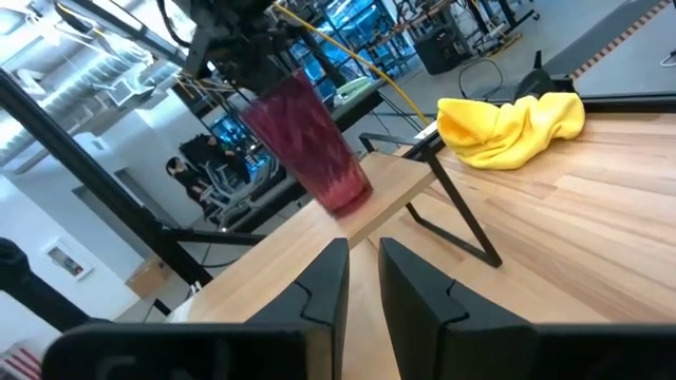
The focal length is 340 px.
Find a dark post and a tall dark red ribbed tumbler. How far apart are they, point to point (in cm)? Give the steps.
Dark post: at (22, 107), depth: about 60.1 cm
Tall dark red ribbed tumbler: at (287, 117), depth: about 34.4 cm
Difference across the image: about 51.2 cm
Depth difference = 60.1 - 34.4 = 25.7 cm
Straight-line distance = sqrt(difference across the image^2 + depth difference^2) = sqrt(51.2^2 + 25.7^2) = 57.3 cm
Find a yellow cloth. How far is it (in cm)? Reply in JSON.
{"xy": [496, 136], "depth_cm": 59.5}
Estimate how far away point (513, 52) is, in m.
3.58
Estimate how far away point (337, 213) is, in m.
0.40
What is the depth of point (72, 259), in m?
4.34
